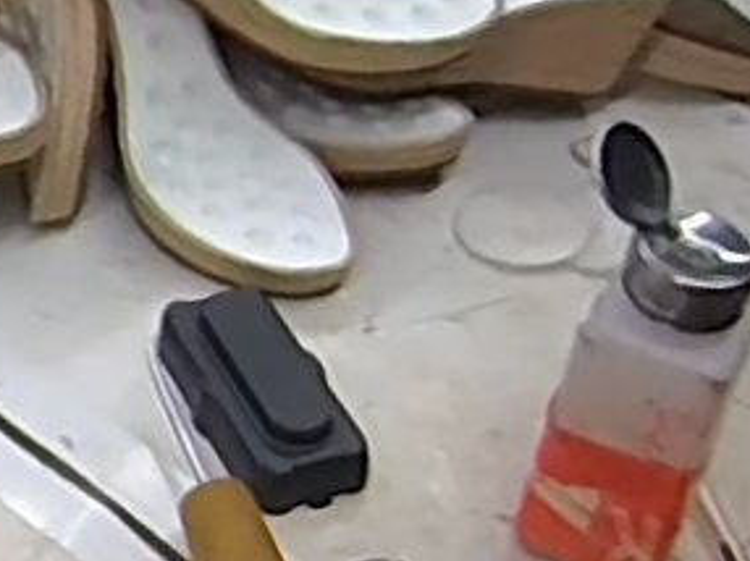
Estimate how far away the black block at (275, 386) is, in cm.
59.5
